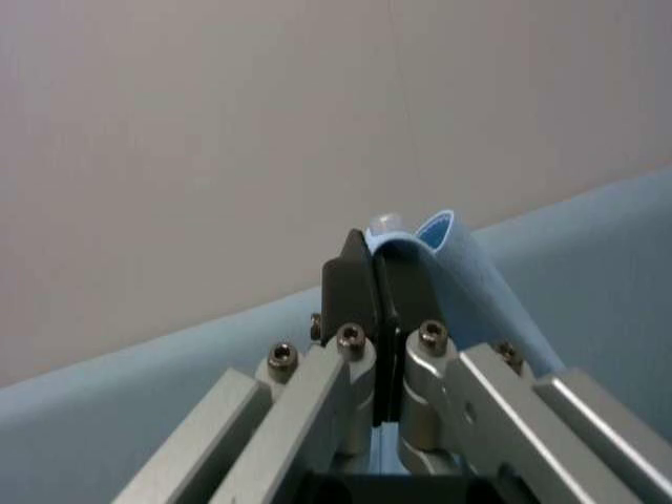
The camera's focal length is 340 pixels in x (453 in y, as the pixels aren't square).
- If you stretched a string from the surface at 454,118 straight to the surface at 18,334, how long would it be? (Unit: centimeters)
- They're about 103.7 centimeters apart.
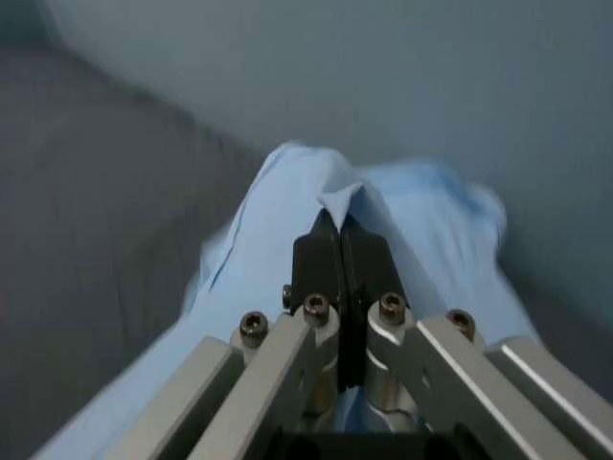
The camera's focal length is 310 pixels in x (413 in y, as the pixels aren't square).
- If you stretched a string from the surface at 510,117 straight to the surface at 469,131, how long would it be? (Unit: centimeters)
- They're about 5.4 centimeters apart.
